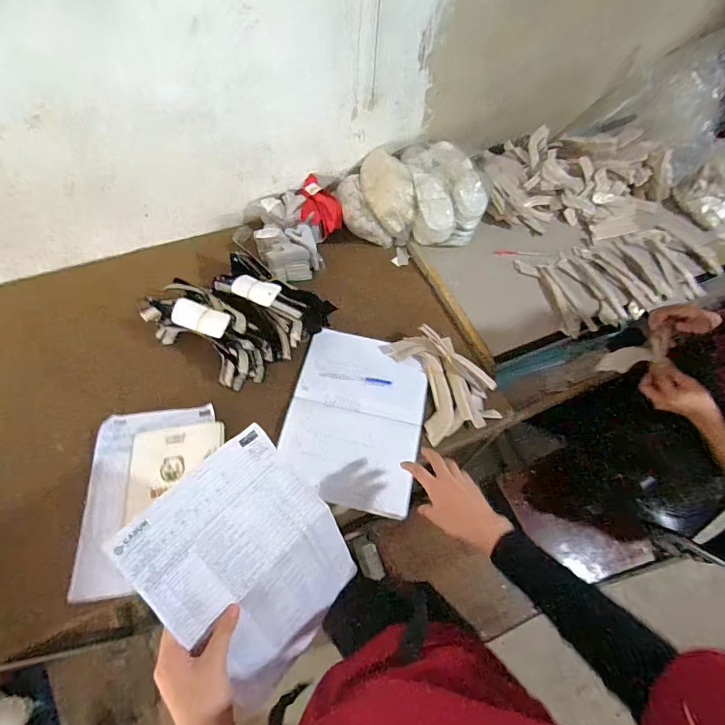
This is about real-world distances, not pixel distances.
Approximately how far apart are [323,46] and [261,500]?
807 millimetres

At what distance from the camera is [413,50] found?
826 mm

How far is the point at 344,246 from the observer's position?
96.7cm

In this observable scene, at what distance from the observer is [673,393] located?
0.815 meters

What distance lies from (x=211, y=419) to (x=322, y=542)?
1.092ft

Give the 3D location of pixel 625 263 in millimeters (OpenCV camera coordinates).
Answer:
(640, -242, 1005)

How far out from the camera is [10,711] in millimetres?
881

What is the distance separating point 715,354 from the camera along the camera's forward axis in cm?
91.1

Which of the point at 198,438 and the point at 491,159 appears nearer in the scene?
the point at 198,438

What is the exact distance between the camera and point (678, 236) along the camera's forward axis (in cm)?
106.6

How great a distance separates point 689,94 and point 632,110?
12.0 centimetres

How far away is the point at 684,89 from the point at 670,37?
12.8 cm

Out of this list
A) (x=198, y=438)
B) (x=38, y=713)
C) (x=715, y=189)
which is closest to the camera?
(x=198, y=438)

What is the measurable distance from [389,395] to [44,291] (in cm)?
75.8

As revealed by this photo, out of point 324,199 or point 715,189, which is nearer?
point 324,199

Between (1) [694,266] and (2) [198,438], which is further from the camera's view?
(1) [694,266]

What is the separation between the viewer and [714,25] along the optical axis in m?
0.988

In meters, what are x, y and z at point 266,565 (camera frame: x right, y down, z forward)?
(-0.111, 0.235, 0.479)

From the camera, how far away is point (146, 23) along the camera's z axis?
67.7 centimetres

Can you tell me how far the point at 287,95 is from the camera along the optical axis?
2.688ft

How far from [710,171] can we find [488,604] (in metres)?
1.189

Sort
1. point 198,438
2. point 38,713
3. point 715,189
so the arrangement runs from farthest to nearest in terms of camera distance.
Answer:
point 715,189 > point 38,713 > point 198,438

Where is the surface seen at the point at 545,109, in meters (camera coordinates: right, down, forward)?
(0.533, -0.738, 1.204)
